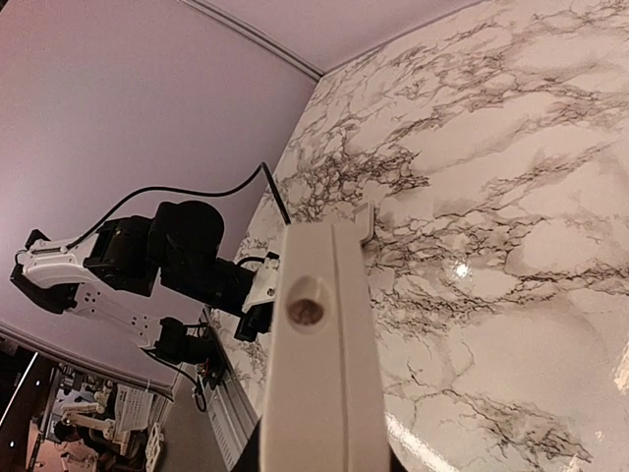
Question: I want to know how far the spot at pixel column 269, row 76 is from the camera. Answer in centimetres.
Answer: 88.5 centimetres

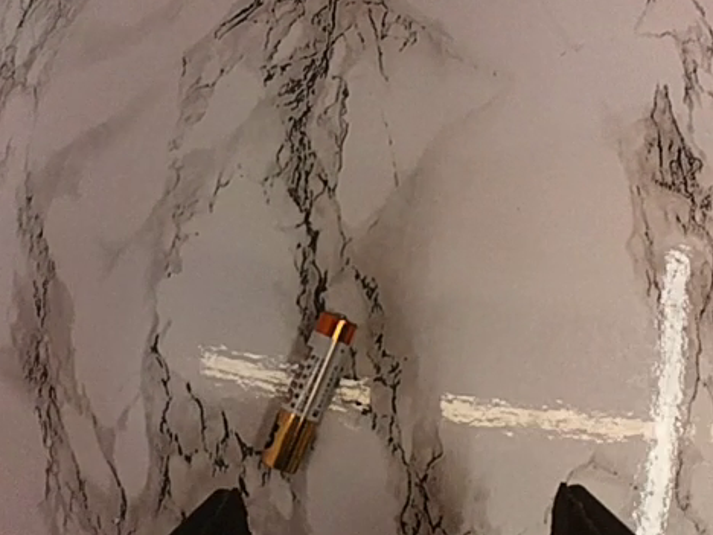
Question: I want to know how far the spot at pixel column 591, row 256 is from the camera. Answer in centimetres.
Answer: 13.6 centimetres

